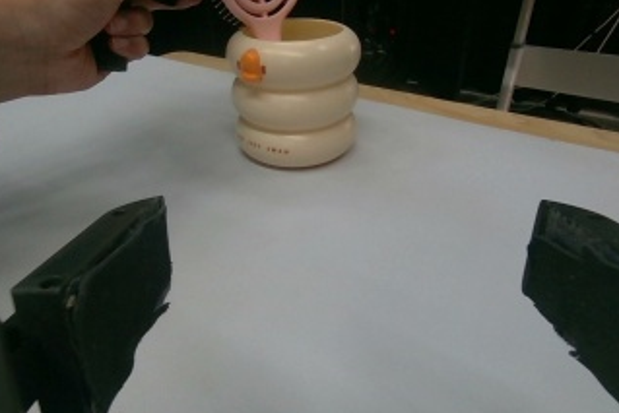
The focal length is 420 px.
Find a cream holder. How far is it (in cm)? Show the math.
Location: (293, 94)
Opposite edges: (231, 94), (356, 94)
Size in the image = 356 − 231 = 125 px
Physical size ≈ 9.6 cm
Distance = focal length × physical size ÷ size in the image = 420 × 9.6 ÷ 125 = 32.3 cm
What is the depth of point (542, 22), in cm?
168.2
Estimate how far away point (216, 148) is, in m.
0.38
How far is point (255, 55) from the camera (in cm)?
29.1
